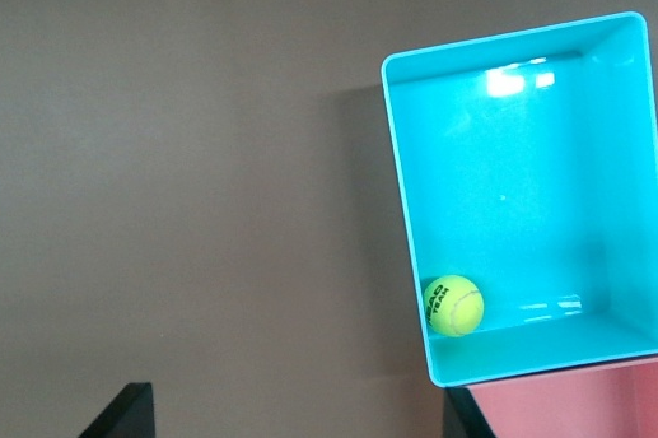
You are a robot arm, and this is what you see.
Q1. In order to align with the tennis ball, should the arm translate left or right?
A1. right

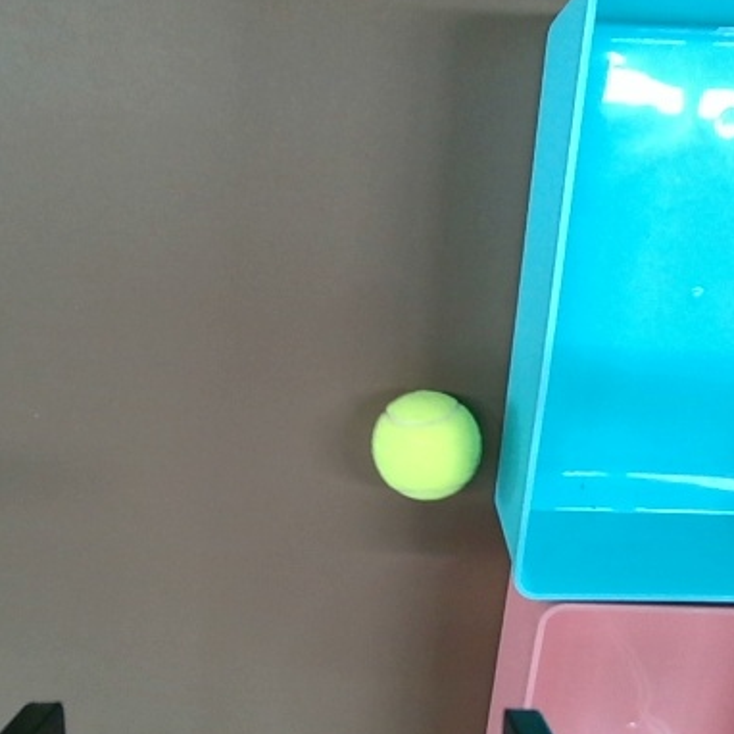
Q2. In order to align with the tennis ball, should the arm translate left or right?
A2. right

